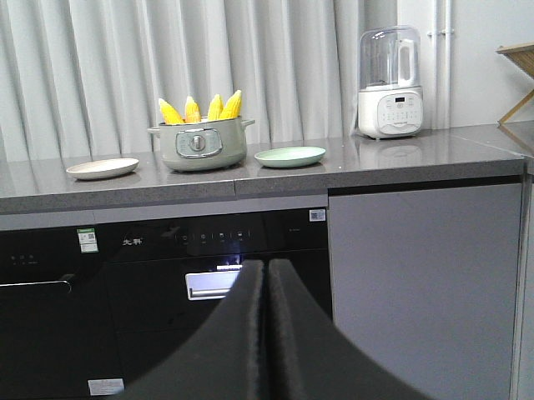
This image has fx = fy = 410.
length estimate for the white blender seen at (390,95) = 1.2 feet
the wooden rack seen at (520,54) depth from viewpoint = 4.6 feet
